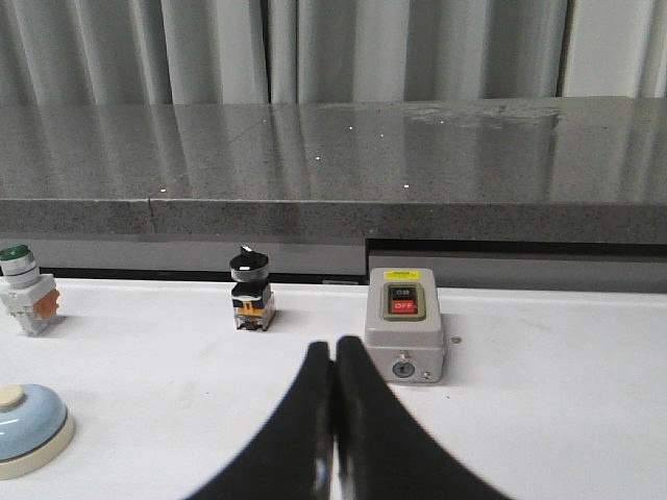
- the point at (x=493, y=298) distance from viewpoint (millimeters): 507
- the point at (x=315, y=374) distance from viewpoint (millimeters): 94
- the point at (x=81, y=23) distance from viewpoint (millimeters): 1098
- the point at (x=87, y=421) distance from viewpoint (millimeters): 376
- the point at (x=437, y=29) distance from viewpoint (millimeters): 1059
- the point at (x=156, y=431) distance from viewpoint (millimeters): 364
